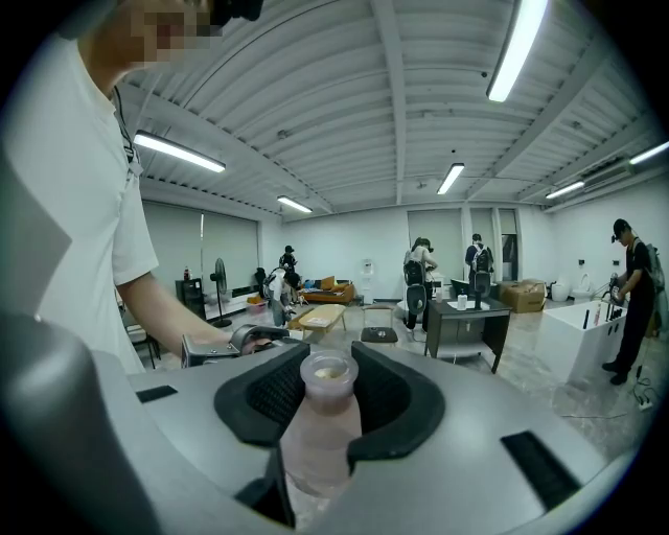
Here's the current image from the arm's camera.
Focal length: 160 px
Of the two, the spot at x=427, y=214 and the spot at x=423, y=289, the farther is the spot at x=427, y=214.
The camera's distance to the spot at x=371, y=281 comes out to 14.5 ft.
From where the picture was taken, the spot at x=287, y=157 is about 7.1 ft away.
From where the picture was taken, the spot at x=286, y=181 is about 8.6 ft away.
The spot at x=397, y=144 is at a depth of 5.5 ft.
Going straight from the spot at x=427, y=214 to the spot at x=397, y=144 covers 10.2 ft.
